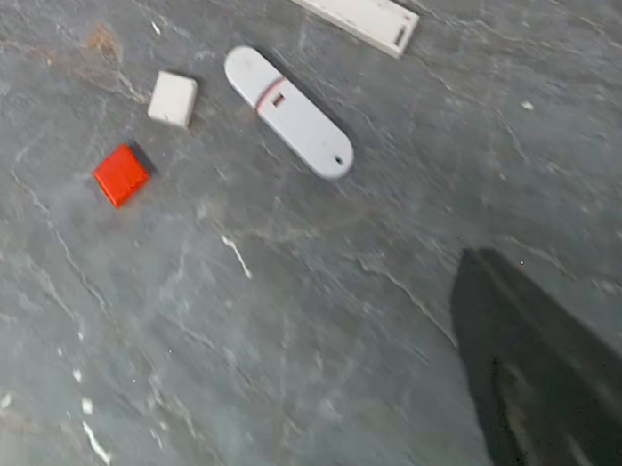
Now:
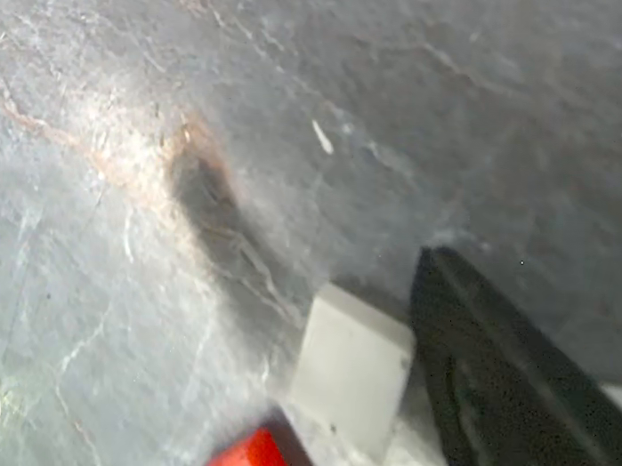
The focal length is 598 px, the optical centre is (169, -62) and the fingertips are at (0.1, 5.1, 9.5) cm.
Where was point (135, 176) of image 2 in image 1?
[69, 58]
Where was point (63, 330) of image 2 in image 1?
[19, 140]
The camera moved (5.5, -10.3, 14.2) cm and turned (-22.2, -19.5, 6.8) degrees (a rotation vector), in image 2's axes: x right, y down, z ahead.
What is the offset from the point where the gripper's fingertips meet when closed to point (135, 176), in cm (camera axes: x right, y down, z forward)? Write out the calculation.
In image 1: (69, 58)
Lens distortion: small
Without the rotation = (69, 58) rotated by (22.2, 19.5, -6.8) degrees = (278, -180)
Parallax in y = -180 - 176 = -356 px
Pixels from centre = -180 - (-62) = -118 px
Depth = (focal length * move down - pixels from centre * move ahead) / parallax = (598 * (-10.3) - (-118) * 14.2) / (-356) = (-6159.4 - (-1675.6)) / (-356) = -4483.8 / (-356) = 12.6 cm
Right of the camera ~ -0.7 cm
Down from the camera ~ 4.7 cm
From the fingertips = (right, down, depth) - fingertips = (-0.7, 4.7, 12.6) - (0.1, 5.1, 9.5) = (-0.8, -0.4, 3.1) cm
Would the fingertips close on that exact spot? no
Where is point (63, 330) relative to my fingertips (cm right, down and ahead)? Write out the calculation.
In image 1: (19, 140)
Lens distortion: small
Without the rotation = (19, 140) rotated by (22.2, 19.5, -6.8) degrees = (240, -99)
Parallax in y = -99 - 330 = -429 px
Pixels from centre = -99 - (-62) = -37 px
Depth = (focal length * move down - pixels from centre * move ahead) / parallax = (598 * (-10.3) - (-37) * 14.2) / (-429) = (-6159.4 - (-525.4)) / (-429) = -5634 / (-429) = 13.1 cm
Right of the camera ~ -2.3 cm
Down from the camera ~ 8.0 cm
From the fingertips = (right, down, depth) - fingertips = (-2.3, 8.0, 13.1) - (0.1, 5.1, 9.5) = (-2.4, 2.9, 3.6) cm
Would the fingertips close on that exact spot? no
